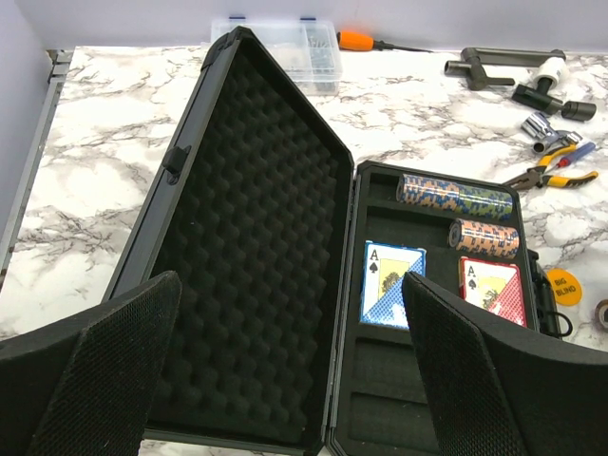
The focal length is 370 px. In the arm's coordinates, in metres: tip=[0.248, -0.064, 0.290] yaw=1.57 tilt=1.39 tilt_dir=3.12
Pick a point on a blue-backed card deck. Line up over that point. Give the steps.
Blue-backed card deck: pixel (387, 261)
Where the gripper would land: (280, 370)
Error right in the image ≈ 0.111 m
Error up in the image ≈ 0.112 m
Image right, in the arm's axes = (cos(yaw), sin(yaw)) = (cos(1.57), sin(1.57)) = (0.001, 1.000)
Image up, in the arm's axes = (-sin(yaw), cos(yaw)) = (-1.000, 0.001)
Move = error right · image right + error up · image up = 0.111 · (0.001, 1.000) + 0.112 · (-1.000, 0.001) = (-0.112, 0.111) m
Goal = tip + move = (0.248, -0.064) + (-0.112, 0.111) = (0.136, 0.047) m
Distance to move = √((-0.112)² + 0.111²) = 0.158 m
Lined up before the move (within 0.02 m)? 0.158 ≥ 0.02, so no
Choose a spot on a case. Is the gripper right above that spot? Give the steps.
Case: pixel (260, 211)
Where the gripper would land: (280, 370)
Error right in the image ≈ -0.023 m
Error up in the image ≈ 0.130 m
Image right, in the arm's axes = (cos(yaw), sin(yaw)) = (cos(1.57), sin(1.57)) = (0.001, 1.000)
Image up, in the arm's axes = (-sin(yaw), cos(yaw)) = (-1.000, 0.001)
Move = error right · image right + error up · image up = -0.023 · (0.001, 1.000) + 0.130 · (-1.000, 0.001) = (-0.130, -0.023) m
Goal = tip + move = (0.248, -0.064) + (-0.130, -0.023) = (0.118, -0.087) m
Distance to move = √((-0.130)² + (-0.023)²) = 0.132 m
Lined up (within 0.02 m)? 0.132 ≥ 0.02, so no
